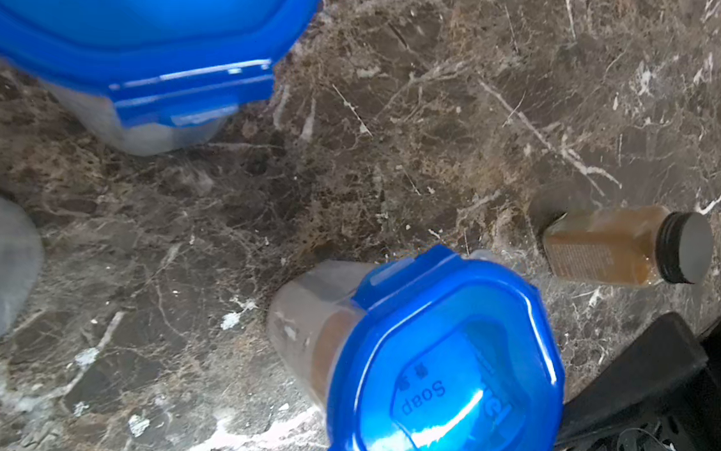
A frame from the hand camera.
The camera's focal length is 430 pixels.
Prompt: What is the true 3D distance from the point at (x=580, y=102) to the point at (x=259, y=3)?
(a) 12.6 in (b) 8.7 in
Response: (a) 12.6 in

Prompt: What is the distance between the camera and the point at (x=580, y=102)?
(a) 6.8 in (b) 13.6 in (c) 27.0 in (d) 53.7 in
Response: (b) 13.6 in

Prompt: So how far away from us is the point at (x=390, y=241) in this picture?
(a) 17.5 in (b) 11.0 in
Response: (b) 11.0 in

